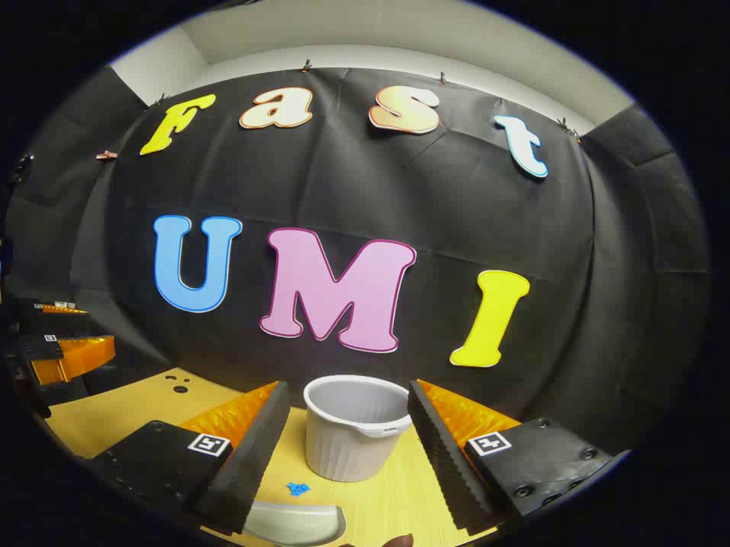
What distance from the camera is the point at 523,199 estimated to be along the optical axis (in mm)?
525

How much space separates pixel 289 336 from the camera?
574 millimetres

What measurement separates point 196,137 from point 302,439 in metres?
1.043

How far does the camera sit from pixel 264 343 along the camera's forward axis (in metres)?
0.582

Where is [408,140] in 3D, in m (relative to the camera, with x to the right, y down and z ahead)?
(0.115, -0.376, 0.518)

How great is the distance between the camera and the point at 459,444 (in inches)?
2.68

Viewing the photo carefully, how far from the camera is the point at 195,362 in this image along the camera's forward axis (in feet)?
2.003

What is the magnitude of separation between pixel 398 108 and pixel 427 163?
0.215m

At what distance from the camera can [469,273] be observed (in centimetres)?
54.5

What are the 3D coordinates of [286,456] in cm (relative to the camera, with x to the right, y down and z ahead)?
(-17.3, 48.4, 38.5)

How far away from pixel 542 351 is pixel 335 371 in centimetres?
62.6

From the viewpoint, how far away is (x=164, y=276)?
54.5cm

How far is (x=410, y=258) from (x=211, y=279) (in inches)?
20.11

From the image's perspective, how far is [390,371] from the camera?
0.583m

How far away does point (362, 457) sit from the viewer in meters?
0.294

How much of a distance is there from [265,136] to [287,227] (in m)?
0.314

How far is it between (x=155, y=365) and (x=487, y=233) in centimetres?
118.6

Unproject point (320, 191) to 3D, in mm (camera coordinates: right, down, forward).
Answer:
(-101, -216, 527)
